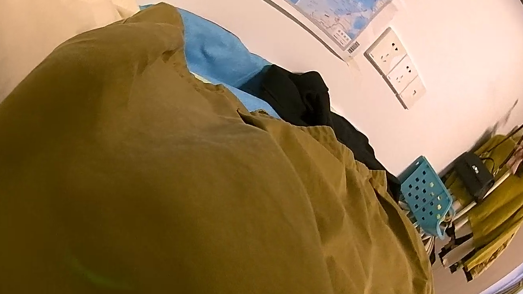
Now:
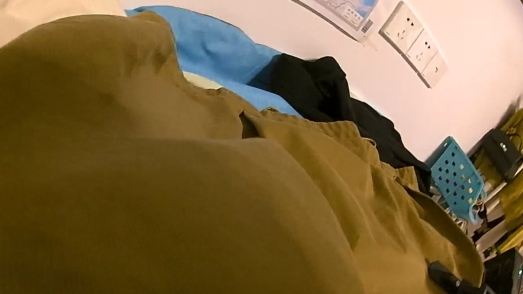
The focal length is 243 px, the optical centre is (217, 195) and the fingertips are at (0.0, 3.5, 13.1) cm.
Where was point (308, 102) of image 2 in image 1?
[292, 113]
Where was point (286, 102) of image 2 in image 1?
[273, 109]
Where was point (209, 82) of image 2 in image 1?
[206, 82]
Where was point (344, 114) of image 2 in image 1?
[323, 125]
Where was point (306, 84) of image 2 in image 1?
[292, 95]
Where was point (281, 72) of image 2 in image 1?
[270, 82]
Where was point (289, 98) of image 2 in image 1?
[275, 106]
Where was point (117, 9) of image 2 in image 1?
[133, 3]
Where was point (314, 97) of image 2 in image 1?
[297, 108]
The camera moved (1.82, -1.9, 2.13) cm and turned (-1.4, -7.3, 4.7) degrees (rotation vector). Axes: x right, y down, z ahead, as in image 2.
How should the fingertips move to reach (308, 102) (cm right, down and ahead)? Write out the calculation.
Same point in image 1: (292, 113)
Lens distortion: too large to triangulate
Depth by eye ≈ 28.3 cm
Right of the camera ≈ 11.8 cm
Down from the camera ≈ -12.1 cm
From the fingertips = (right, down, depth) - fingertips = (11.8, -12.1, 28.3) - (0.0, 3.5, 13.1) = (11.8, -15.6, 15.2) cm
Between the fingers? no
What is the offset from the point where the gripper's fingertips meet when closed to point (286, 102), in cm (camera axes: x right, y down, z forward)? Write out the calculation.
Same point in image 1: (273, 109)
Lens distortion: too large to triangulate
Depth by eye ≈ 28.3 cm
Right of the camera ≈ 8.7 cm
Down from the camera ≈ -11.8 cm
From the fingertips = (right, down, depth) - fingertips = (8.7, -11.8, 28.3) - (0.0, 3.5, 13.1) = (8.7, -15.3, 15.2) cm
Between the fingers? no
